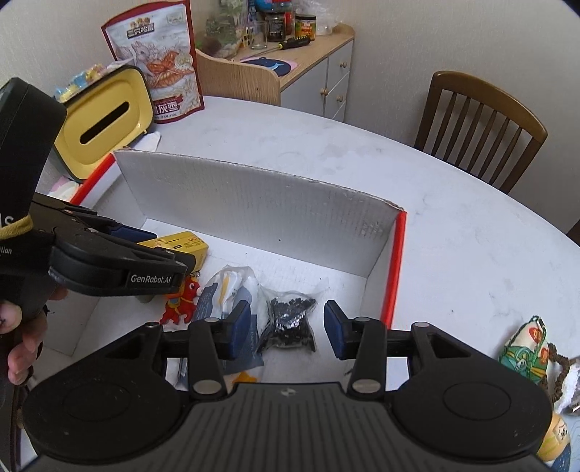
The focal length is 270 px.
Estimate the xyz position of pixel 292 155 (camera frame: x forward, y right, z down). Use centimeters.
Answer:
(37.1, 0.8, -12.2)

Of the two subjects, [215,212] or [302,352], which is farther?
[215,212]

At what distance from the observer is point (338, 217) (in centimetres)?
20.7

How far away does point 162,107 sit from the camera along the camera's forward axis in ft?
1.337

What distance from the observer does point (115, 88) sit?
0.300 metres

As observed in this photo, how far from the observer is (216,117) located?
1.431 feet

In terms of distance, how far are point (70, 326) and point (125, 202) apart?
151mm

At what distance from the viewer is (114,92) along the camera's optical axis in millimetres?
302

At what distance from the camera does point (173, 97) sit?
0.398 m

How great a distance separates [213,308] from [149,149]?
32.8 centimetres

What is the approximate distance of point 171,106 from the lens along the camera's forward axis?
41.0cm

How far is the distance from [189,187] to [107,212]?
100mm

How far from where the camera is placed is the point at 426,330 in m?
0.081

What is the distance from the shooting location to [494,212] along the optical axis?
1.033ft

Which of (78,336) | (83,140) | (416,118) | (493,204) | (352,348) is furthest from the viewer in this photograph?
(416,118)

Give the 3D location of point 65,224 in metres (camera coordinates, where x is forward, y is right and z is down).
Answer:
(0.124, -0.134, -0.011)

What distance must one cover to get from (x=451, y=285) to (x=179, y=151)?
16.46 inches

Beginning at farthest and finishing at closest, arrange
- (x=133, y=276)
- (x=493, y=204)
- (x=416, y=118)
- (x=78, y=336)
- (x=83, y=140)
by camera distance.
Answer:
(x=416, y=118), (x=493, y=204), (x=83, y=140), (x=78, y=336), (x=133, y=276)

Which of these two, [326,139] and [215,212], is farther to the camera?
[326,139]

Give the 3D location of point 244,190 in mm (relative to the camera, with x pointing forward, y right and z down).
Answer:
(219, -35, -43)

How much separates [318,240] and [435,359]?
0.181 meters

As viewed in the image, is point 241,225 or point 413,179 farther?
point 413,179

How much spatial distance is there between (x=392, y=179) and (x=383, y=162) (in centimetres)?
3.5
